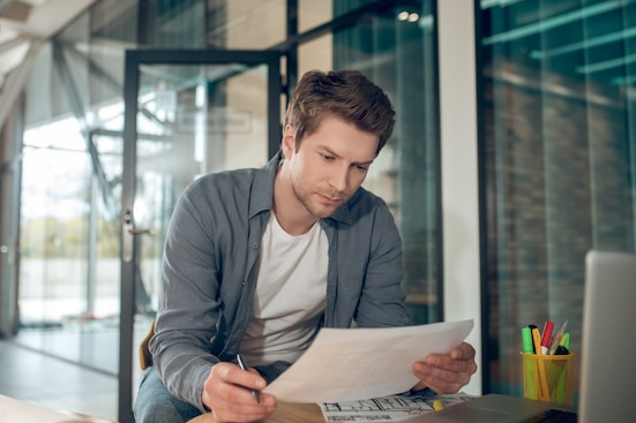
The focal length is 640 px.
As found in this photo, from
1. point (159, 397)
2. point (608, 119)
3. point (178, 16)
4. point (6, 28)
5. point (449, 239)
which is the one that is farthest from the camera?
point (6, 28)

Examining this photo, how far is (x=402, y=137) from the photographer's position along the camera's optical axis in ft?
9.29

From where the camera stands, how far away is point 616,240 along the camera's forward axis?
207 centimetres

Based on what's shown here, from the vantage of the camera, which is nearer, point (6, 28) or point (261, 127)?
point (261, 127)

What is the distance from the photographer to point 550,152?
2309 millimetres

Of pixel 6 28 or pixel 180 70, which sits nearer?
pixel 180 70

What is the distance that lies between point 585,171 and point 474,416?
4.90 ft

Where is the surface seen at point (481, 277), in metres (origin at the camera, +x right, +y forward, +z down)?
(0.62, 2.45, 0.25)

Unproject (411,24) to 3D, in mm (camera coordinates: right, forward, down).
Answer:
(409, 2834, -819)

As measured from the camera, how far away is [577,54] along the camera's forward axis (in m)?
2.24

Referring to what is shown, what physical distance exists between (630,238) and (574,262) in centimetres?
21

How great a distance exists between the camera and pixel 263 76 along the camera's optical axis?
3.55 m

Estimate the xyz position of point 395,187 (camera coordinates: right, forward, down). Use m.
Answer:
(0.34, 2.87, -0.11)

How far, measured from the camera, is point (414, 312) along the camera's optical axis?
2779 millimetres

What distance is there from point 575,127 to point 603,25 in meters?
0.34

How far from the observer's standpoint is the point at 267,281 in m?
1.47

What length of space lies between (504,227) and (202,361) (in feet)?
5.43

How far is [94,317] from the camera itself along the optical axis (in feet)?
17.0

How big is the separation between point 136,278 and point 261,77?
1544mm

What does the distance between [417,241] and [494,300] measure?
45 cm

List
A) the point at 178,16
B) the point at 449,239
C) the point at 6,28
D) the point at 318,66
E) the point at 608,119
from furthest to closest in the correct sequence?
the point at 6,28
the point at 178,16
the point at 318,66
the point at 449,239
the point at 608,119

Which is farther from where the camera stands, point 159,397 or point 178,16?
point 178,16

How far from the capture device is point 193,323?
4.04 feet
